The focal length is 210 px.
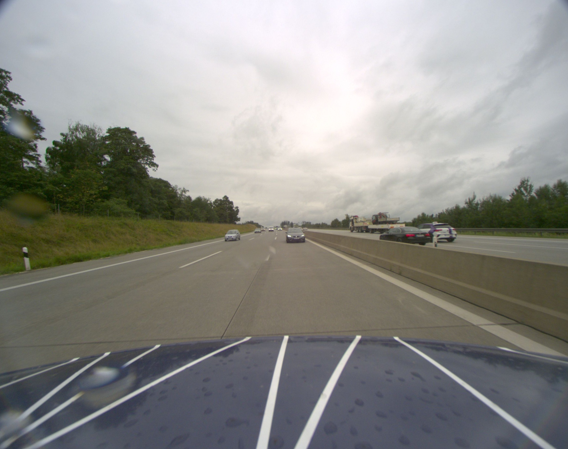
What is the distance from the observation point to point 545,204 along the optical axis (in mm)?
44069

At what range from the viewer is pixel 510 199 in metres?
53.7

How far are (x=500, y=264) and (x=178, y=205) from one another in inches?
3430

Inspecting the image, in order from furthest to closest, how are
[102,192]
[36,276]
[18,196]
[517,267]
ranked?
1. [102,192]
2. [18,196]
3. [36,276]
4. [517,267]

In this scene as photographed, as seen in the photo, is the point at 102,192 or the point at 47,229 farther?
the point at 102,192

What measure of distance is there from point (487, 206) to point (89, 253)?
77.2 meters

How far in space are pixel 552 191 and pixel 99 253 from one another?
7921 cm

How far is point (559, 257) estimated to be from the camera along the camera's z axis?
8.93m

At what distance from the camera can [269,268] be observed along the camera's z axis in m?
8.75

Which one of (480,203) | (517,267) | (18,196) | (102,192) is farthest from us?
(480,203)

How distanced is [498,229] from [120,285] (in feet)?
100

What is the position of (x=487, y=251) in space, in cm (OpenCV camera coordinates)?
(1111, 148, 1150)

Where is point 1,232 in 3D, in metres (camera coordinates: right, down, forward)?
(-17.97, 0.53, 13.84)

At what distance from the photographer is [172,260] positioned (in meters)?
12.4

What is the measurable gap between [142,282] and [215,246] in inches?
538

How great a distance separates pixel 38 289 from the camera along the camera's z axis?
22.1 ft

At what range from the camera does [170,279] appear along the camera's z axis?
7.42 m

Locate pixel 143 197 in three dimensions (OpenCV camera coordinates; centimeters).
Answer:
(-2579, -498, 3978)

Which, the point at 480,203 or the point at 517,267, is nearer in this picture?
the point at 517,267

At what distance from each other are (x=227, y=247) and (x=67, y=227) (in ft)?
44.7

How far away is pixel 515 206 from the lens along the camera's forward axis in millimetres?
50076

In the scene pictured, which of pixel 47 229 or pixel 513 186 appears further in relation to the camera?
pixel 513 186

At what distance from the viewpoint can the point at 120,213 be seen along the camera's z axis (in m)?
32.7
